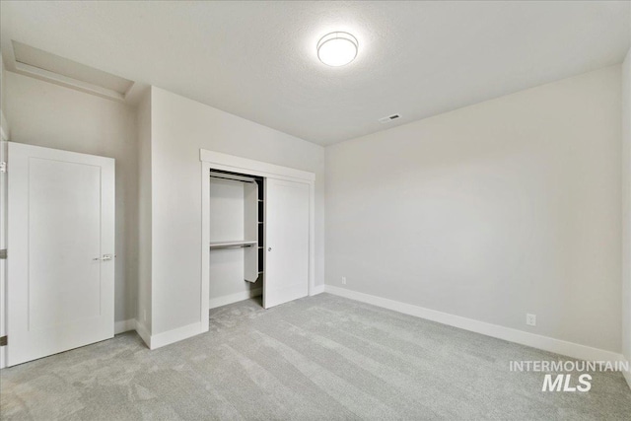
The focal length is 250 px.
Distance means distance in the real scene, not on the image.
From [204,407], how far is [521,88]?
429cm

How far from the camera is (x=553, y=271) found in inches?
104

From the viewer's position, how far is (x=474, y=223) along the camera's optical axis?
318 cm

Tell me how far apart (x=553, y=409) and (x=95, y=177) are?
4.72m

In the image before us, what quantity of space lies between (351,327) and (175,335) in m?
2.09

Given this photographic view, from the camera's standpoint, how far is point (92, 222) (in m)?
2.82

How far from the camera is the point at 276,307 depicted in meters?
3.97

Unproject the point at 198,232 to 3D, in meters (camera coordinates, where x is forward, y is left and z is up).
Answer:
(3.12, 1.45, -0.27)

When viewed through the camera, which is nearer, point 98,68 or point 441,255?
point 98,68

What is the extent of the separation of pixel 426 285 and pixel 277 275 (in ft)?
7.41

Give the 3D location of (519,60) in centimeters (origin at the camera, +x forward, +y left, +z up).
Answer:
(232, -188, 138)

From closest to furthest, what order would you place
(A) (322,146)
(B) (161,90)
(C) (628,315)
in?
(C) (628,315) → (B) (161,90) → (A) (322,146)

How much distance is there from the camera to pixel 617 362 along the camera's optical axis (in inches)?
91.2

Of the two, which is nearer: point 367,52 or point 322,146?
point 367,52

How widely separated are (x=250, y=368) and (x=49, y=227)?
97.8 inches

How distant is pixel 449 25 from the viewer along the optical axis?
1.89m

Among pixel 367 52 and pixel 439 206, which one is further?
pixel 439 206

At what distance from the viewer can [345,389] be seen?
6.76 feet

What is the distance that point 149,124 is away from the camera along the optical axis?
284 centimetres

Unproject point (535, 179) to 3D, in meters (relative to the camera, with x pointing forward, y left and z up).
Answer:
(2.76, -2.42, 0.34)

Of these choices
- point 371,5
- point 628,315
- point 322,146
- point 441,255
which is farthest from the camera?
point 322,146

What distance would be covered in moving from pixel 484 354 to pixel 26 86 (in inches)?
216

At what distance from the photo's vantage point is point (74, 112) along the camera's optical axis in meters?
2.88
